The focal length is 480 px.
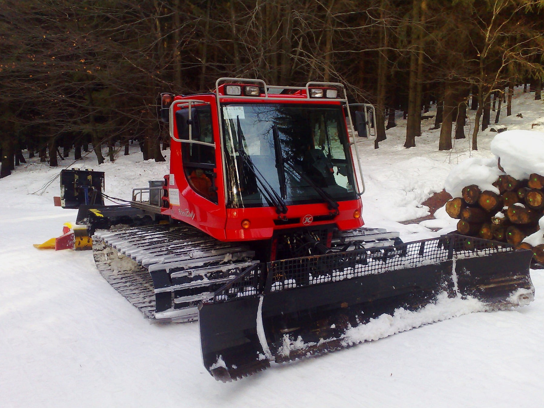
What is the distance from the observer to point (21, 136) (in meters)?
27.9

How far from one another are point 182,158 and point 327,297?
257 centimetres

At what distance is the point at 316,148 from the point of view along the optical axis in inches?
207

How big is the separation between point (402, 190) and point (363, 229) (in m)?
7.05

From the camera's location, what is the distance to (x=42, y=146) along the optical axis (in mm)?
29889

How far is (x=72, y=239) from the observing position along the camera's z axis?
8.82 meters

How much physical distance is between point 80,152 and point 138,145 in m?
4.42

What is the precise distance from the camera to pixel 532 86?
98.1ft

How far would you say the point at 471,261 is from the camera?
475 centimetres

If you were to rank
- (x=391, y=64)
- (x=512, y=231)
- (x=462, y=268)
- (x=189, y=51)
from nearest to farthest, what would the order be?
(x=462, y=268) < (x=512, y=231) < (x=189, y=51) < (x=391, y=64)

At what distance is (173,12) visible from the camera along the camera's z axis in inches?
595

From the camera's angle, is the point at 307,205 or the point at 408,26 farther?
the point at 408,26

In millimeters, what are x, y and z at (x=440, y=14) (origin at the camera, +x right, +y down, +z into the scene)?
(5934, -6659, 16864)

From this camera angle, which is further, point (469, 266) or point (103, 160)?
point (103, 160)

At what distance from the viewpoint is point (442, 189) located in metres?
12.4

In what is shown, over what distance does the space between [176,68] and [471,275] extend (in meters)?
13.5

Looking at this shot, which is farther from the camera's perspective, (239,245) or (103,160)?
(103,160)

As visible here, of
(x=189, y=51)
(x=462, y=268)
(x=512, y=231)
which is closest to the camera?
(x=462, y=268)

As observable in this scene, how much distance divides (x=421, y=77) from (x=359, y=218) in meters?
15.8

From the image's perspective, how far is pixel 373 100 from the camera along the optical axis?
1658 cm

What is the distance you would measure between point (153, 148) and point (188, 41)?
21.3 feet

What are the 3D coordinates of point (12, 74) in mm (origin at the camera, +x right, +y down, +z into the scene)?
(-9472, -4704, 17603)

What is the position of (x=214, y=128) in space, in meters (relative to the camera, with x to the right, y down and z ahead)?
(-0.58, -0.77, 4.90)
